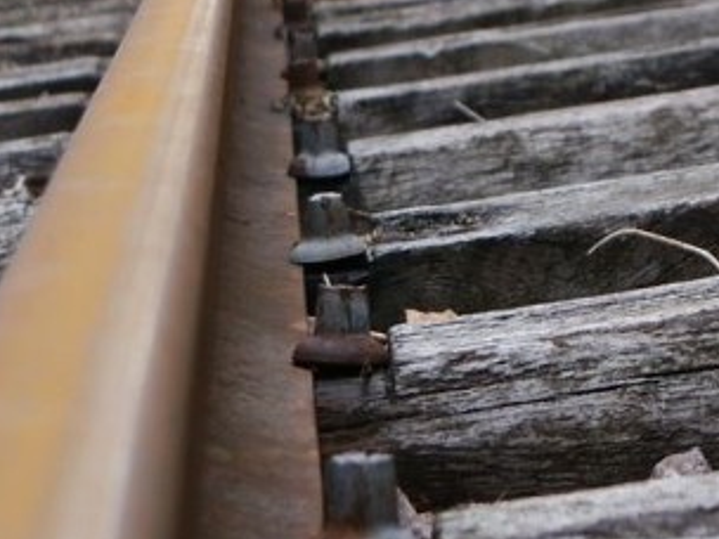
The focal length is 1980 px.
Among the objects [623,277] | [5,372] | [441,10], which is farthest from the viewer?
[441,10]

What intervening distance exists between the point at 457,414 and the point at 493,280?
15.3 inches

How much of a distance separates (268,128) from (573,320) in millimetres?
868

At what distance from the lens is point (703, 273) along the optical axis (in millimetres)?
1767

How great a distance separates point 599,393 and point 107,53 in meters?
2.07

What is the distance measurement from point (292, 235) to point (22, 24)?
217 cm

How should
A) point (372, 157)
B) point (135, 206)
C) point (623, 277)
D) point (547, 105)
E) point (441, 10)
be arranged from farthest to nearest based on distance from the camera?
point (441, 10) > point (547, 105) > point (372, 157) > point (623, 277) > point (135, 206)

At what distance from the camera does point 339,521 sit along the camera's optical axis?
1135 mm

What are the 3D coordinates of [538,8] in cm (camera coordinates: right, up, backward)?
(29, 42, -318)

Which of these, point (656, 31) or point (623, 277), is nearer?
point (623, 277)

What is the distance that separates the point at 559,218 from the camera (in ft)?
5.93

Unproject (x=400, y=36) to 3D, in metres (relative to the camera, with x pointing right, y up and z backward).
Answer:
(0.07, 0.37, -3.11)

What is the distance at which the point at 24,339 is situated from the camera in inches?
42.2

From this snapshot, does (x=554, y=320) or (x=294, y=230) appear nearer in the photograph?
(x=554, y=320)

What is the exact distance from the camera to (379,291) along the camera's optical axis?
1.76 meters

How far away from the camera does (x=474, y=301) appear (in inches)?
69.8

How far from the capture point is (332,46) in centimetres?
307

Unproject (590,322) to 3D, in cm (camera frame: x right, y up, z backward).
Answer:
(17, -4, -147)

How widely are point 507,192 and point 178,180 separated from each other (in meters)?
0.70

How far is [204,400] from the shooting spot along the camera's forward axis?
1239 millimetres

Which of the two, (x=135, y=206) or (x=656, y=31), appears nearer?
(x=135, y=206)

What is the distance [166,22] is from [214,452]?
3.84ft

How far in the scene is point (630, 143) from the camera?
2176 mm
